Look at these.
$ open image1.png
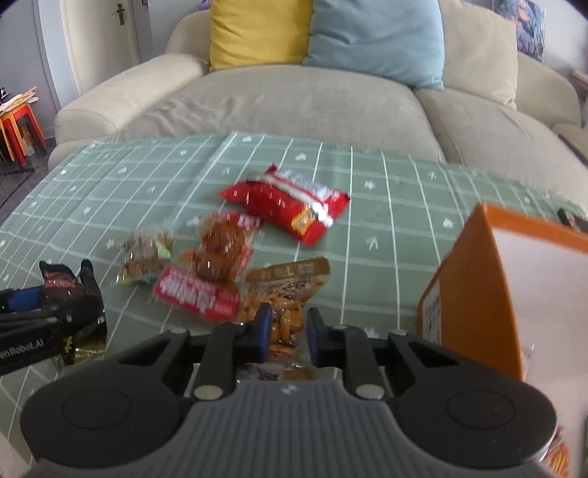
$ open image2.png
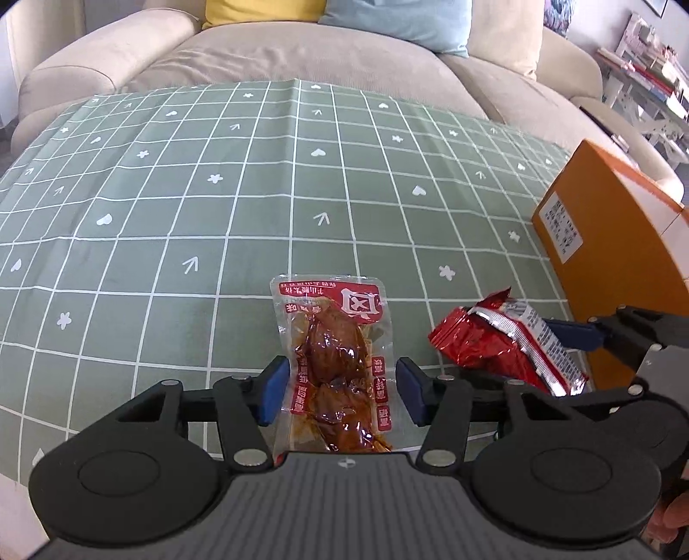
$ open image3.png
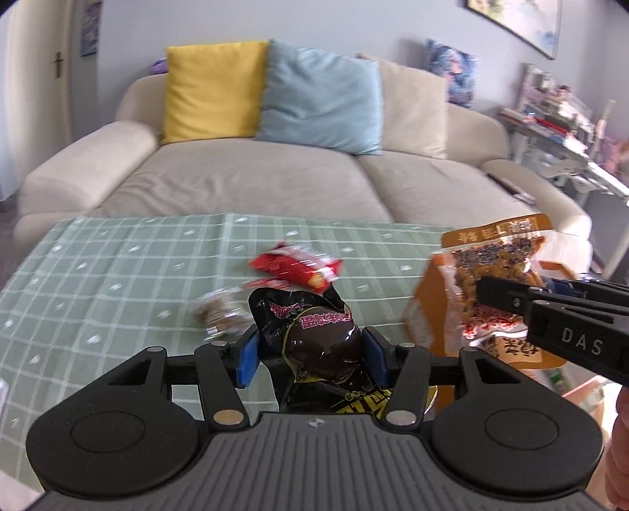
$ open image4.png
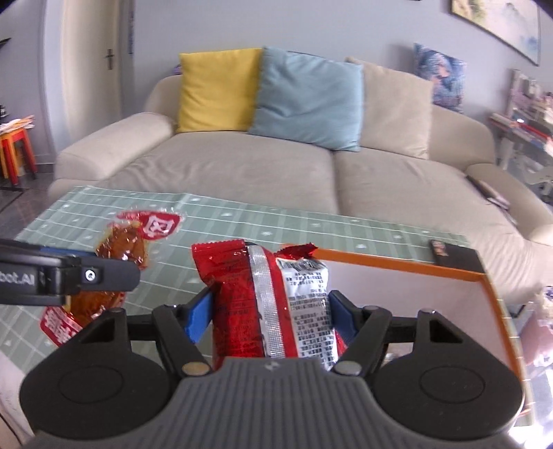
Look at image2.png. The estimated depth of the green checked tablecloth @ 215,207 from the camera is 239 mm.
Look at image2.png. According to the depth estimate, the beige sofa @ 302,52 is 489 mm from the camera.
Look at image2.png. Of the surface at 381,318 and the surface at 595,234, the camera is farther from the surface at 595,234.
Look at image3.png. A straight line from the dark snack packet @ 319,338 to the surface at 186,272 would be 350 mm long.
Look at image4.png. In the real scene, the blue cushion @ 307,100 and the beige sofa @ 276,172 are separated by 401 mm, point to point.
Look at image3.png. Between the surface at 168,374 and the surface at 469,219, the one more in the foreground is the surface at 168,374.
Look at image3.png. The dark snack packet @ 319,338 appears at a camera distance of 127 mm.
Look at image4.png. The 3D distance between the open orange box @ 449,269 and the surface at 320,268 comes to 250 mm.
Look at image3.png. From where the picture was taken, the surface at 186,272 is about 415 mm away.
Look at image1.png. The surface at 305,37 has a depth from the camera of 714 mm.
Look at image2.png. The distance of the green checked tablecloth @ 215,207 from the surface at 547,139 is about 638 mm.
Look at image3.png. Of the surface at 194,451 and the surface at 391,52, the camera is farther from the surface at 391,52.
